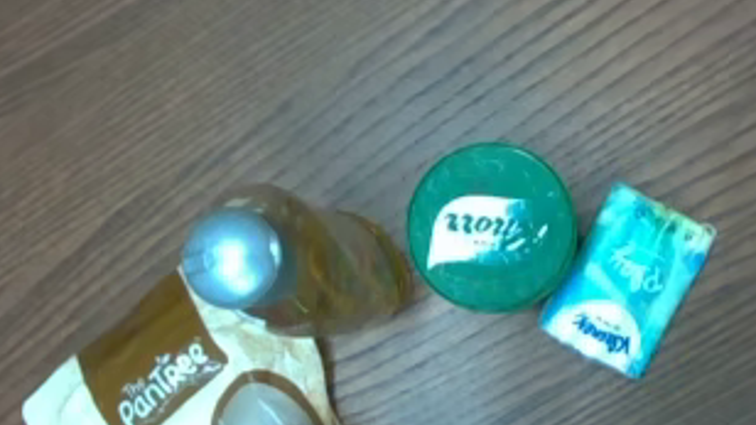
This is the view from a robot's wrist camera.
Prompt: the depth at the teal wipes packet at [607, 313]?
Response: 35.2 cm

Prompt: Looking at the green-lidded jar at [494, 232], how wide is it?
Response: 6.3 cm

